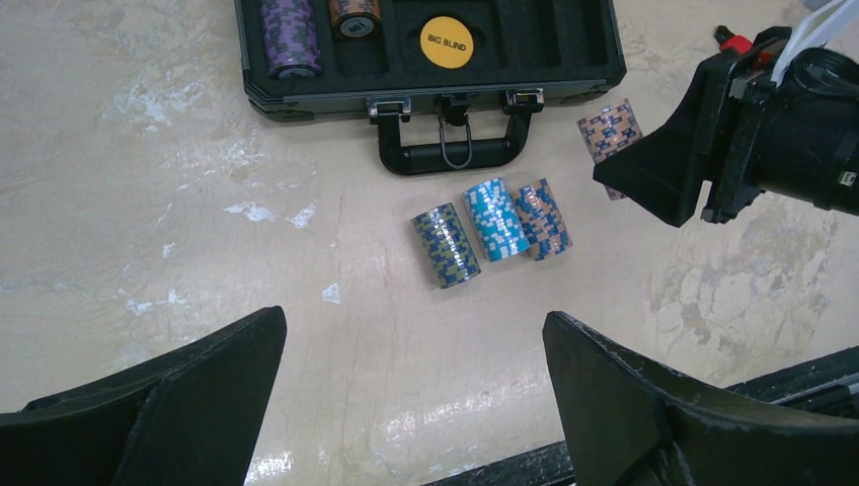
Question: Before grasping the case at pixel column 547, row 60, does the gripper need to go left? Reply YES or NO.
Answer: NO

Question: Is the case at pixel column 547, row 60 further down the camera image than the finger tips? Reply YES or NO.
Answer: NO

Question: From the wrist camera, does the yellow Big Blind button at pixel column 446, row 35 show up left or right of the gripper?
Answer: Right

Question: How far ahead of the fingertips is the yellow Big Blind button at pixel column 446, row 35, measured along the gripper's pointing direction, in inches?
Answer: 12.2 inches

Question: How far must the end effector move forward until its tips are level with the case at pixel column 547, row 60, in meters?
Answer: 0.315 meters

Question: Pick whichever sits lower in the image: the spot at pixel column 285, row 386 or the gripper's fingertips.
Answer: The spot at pixel column 285, row 386

